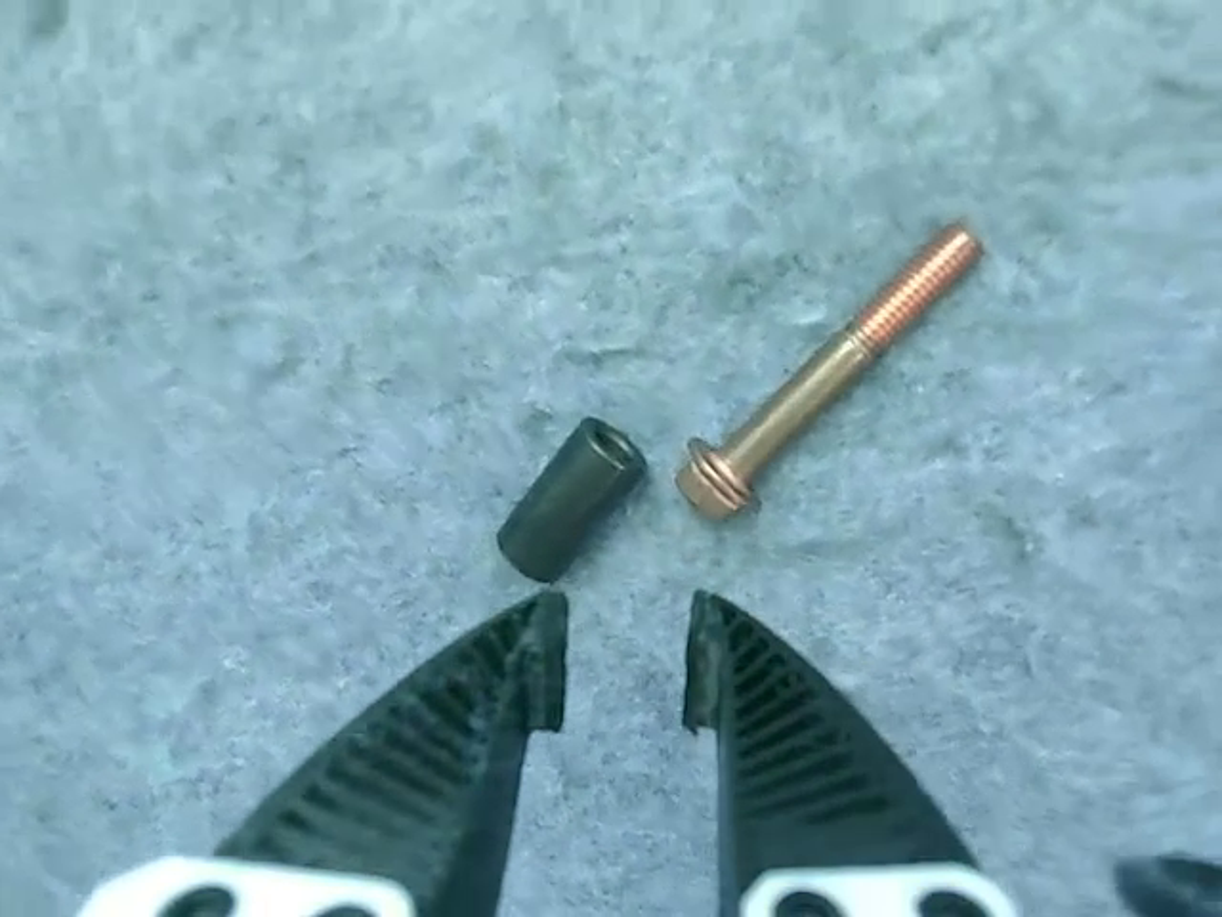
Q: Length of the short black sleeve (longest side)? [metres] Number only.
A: 0.038
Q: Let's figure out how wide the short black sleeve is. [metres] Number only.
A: 0.016
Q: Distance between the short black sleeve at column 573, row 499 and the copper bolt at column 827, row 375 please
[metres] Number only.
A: 0.058
